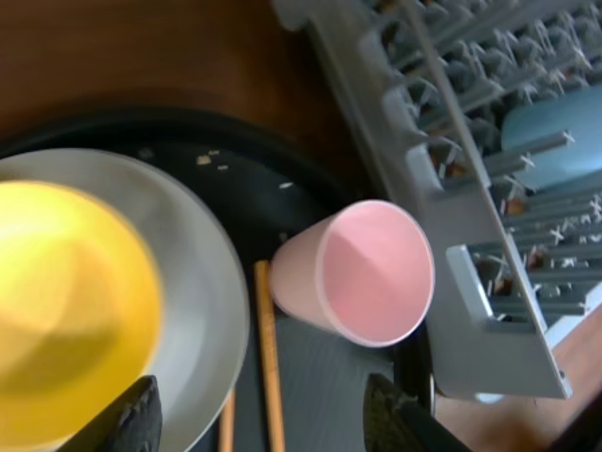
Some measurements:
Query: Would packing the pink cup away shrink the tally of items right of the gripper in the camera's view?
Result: Yes.
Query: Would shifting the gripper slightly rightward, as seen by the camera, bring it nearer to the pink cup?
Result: Yes.
